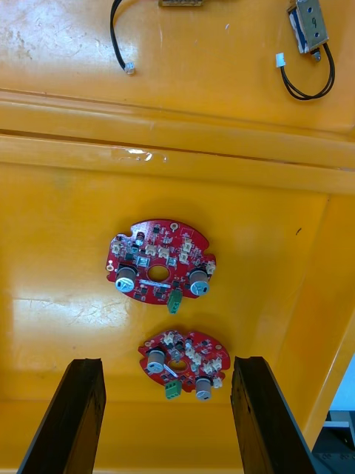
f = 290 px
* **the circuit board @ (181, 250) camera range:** 0.24 metres
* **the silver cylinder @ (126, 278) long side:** 0.02 metres
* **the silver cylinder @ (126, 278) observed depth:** 0.24 metres
